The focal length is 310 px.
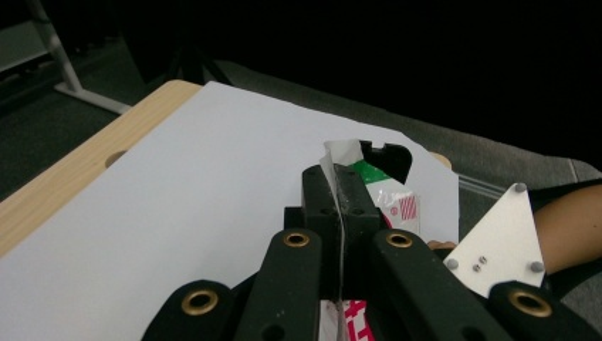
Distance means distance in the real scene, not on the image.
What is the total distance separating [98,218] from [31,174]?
1283mm

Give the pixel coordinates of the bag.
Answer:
[389,196]

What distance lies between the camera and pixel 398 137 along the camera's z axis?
562mm

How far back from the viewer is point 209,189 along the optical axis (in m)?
0.447

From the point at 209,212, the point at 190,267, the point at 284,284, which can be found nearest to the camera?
the point at 284,284

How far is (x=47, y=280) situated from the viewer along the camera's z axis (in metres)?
0.340

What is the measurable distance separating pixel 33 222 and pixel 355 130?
1.662 ft

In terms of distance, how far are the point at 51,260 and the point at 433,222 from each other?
486 mm

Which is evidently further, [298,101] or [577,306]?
[298,101]

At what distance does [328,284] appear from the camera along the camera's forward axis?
83 millimetres

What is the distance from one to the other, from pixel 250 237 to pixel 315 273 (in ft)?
1.145

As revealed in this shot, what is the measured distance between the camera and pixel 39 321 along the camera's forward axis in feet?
1.021

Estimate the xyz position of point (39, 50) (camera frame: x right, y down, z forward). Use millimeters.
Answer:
(-1315, -603, 1535)

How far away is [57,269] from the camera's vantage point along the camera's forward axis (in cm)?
34.9

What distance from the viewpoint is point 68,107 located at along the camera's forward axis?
64.85 inches

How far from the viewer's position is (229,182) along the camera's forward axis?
45.8 cm

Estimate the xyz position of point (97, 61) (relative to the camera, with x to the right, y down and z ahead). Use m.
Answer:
(-1.329, -0.709, 1.992)

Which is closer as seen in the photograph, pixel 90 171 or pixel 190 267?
pixel 190 267
